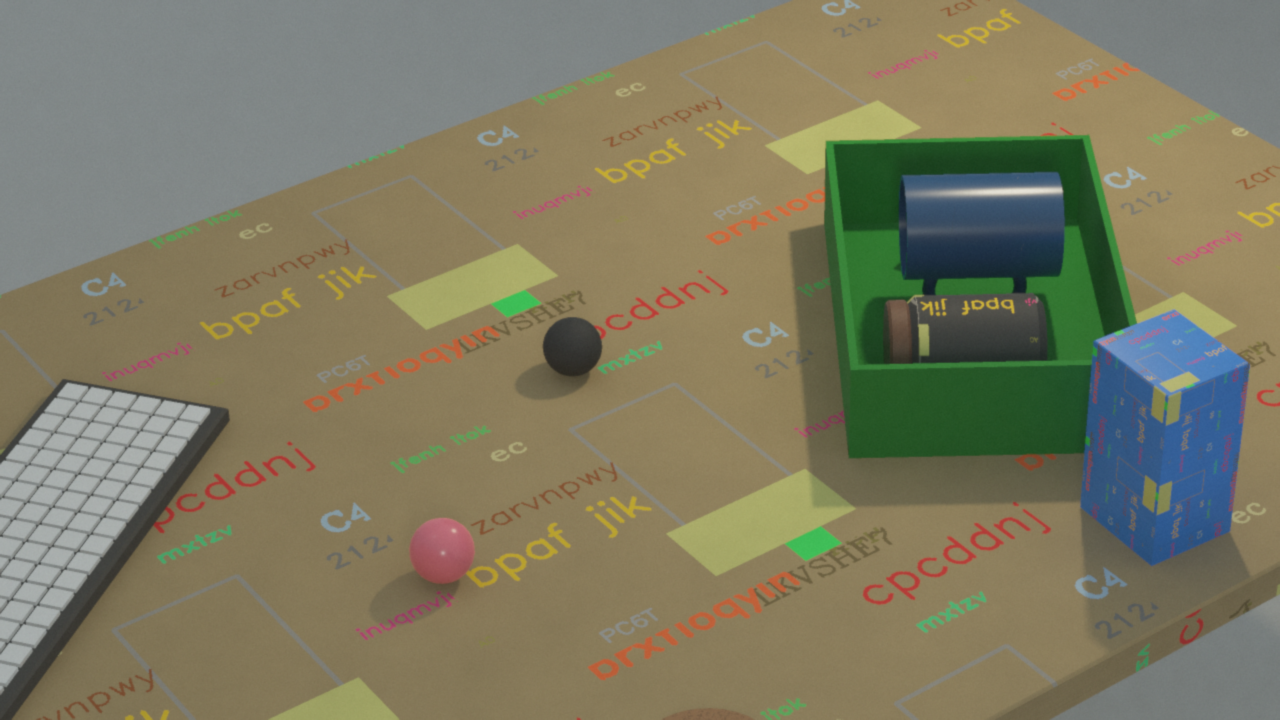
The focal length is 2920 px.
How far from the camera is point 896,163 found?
2218mm

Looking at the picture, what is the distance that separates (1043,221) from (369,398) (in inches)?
19.52

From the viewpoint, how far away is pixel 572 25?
3.89 m

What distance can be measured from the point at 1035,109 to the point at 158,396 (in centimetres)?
77.5

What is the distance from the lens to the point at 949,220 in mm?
2073

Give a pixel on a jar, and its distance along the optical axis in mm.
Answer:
(965, 329), 2015 mm

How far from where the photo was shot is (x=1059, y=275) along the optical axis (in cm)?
210.2

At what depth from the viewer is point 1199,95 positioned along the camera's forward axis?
3.70m

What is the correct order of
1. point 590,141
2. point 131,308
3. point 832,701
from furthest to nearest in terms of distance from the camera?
point 590,141, point 131,308, point 832,701

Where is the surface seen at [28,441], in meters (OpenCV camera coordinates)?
(-0.423, 0.056, 2.020)

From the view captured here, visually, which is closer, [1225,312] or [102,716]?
[102,716]

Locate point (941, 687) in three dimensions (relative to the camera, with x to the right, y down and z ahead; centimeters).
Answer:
(18.8, 20.4, 181.6)

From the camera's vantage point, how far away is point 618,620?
1.88 metres

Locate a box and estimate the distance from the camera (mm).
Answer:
(1163, 436), 1847 mm

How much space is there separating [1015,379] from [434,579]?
0.42 meters

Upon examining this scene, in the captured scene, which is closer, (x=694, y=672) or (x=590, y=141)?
(x=694, y=672)

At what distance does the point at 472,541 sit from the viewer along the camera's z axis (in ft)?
6.24

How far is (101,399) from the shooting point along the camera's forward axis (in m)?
2.06

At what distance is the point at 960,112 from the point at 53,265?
1.42 metres
